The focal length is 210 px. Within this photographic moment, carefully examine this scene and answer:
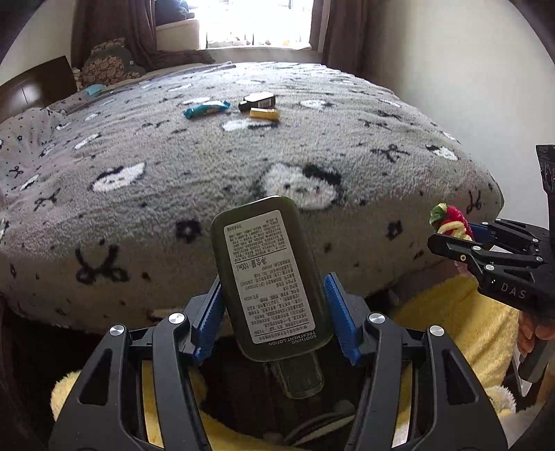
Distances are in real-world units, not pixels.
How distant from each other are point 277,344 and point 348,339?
0.105 ft

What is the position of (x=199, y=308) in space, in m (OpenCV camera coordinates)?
(-0.034, 0.037, 0.083)

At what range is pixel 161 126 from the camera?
1.168 ft

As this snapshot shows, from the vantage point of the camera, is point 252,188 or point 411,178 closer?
point 252,188

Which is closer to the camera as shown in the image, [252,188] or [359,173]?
[252,188]

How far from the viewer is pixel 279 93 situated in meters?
0.503

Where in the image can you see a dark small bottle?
[258, 101]

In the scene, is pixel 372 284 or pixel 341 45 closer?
pixel 372 284

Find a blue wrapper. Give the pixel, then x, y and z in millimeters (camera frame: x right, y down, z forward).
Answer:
(206, 108), at (-149, -237, 379)

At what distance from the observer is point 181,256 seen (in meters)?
0.196

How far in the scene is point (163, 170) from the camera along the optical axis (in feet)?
0.799

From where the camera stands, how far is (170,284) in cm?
20.1

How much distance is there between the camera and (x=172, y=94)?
20.95 inches

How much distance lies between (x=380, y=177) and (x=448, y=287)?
0.311 metres

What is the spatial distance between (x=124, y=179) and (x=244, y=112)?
10.59 inches

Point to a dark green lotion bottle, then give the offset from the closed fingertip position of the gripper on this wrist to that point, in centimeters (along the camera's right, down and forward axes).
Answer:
(267, 271), offset (-0.5, -1.3, -3.6)

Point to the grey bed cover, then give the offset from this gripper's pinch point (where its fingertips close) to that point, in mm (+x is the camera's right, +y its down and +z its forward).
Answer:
(277, 156), offset (-1, -121, 137)

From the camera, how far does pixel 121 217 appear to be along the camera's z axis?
194 mm

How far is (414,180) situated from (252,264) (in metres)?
0.281

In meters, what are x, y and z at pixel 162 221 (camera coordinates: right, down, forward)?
(-0.120, -0.002, 0.199)

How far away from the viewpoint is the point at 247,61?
1.362 metres
